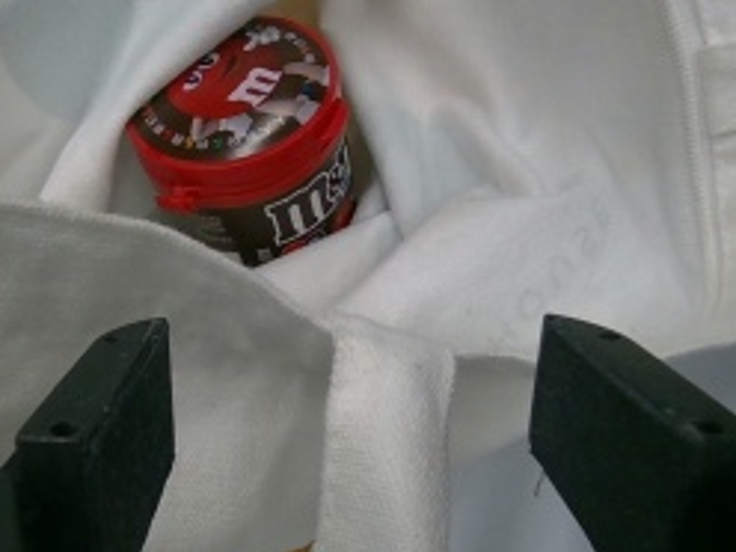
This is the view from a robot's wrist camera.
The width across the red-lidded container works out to 5.8 cm.
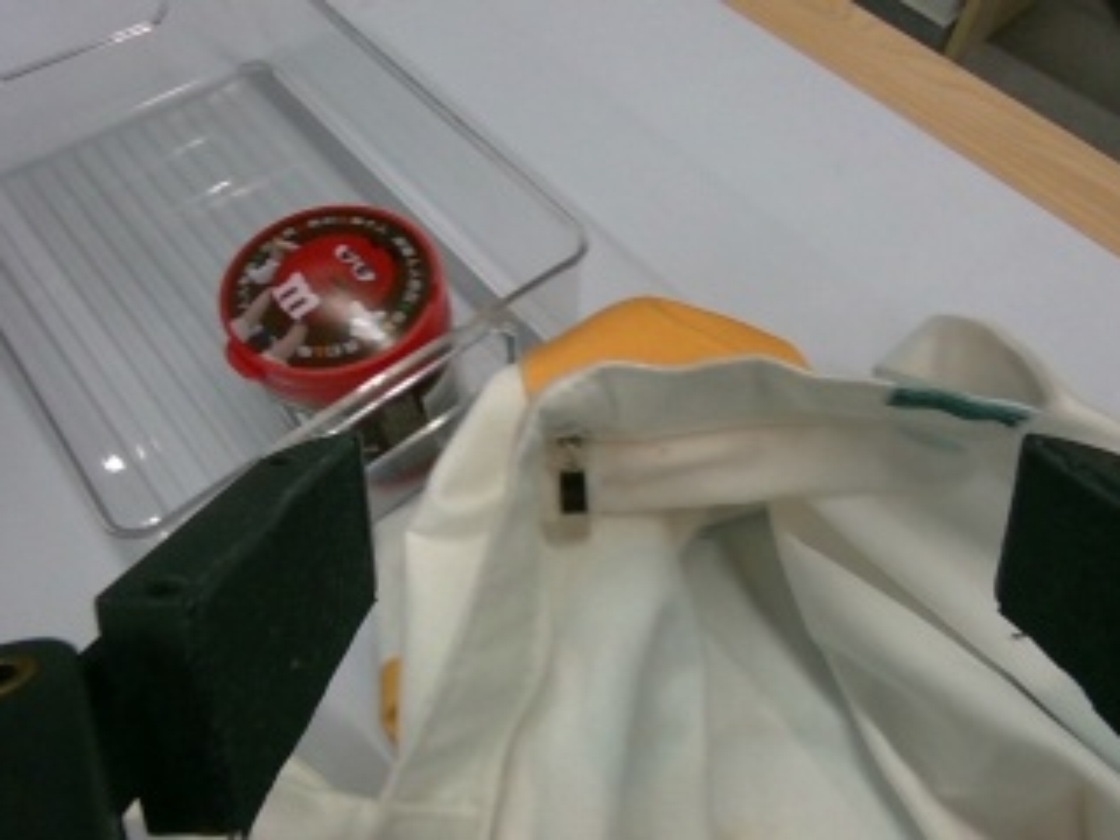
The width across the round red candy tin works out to 6.7 cm.
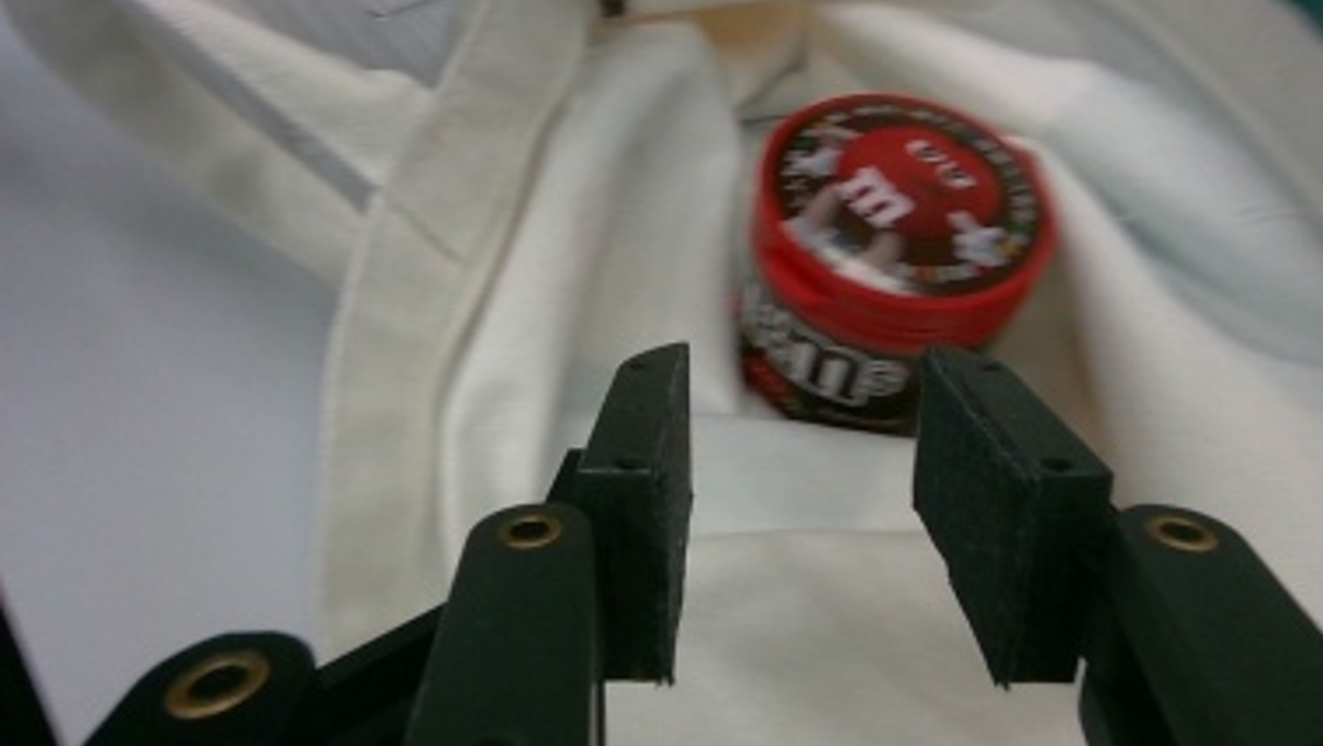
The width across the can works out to 5.8 cm.
